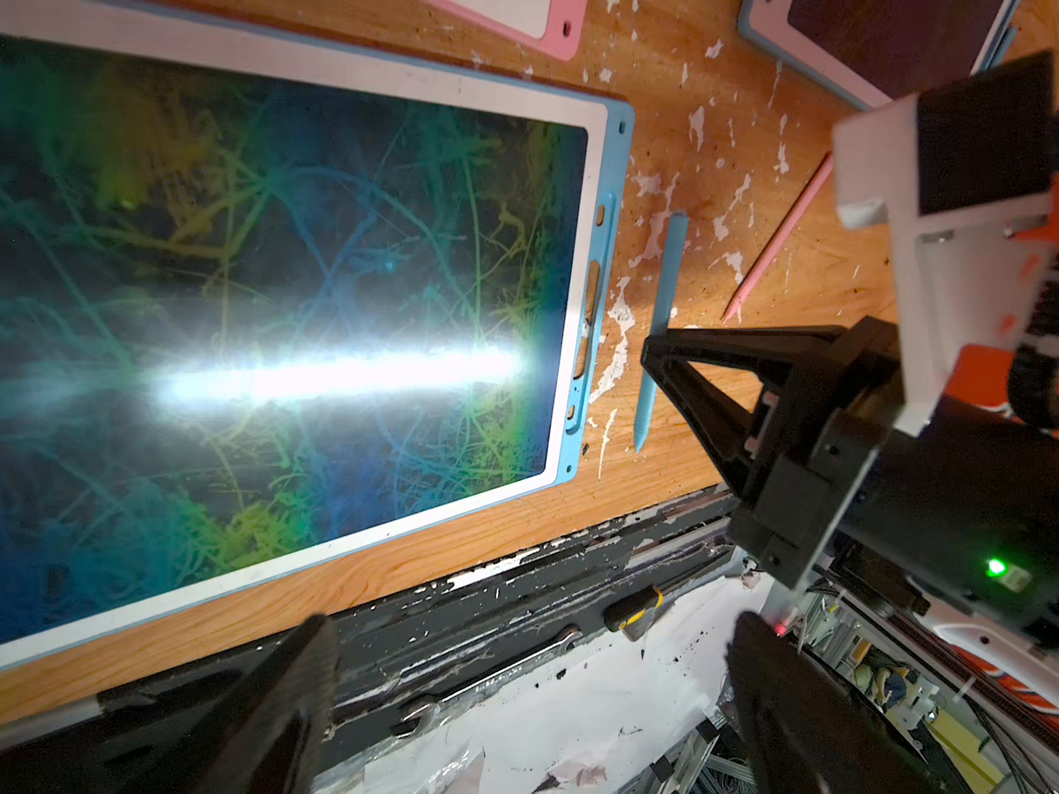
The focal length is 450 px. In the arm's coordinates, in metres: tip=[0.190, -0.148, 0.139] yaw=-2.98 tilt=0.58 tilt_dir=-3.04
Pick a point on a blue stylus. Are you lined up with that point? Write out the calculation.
Blue stylus: pixel (673, 252)
Where the gripper would land: (371, 390)
Error right in the image ≈ 0.161 m
Error up in the image ≈ 0.035 m
Image right, in the arm's axes = (cos(yaw), sin(yaw)) = (cos(-2.98), sin(-2.98)) = (-0.987, -0.161)
Image up, in the arm's axes = (-sin(yaw), cos(yaw)) = (0.161, -0.987)
Move = error right × image right + error up × image up = 0.161 × (-0.987, -0.161) + 0.035 × (0.161, -0.987) = (-0.153, -0.060) m
New position = tip + move = (0.190, -0.148) + (-0.153, -0.060) = (0.037, -0.208) m
Length of the move = √((-0.153)² + (-0.060)²) = 0.164 m
Lined up (within 0.02 m)? 0.164 ≥ 0.02, so no
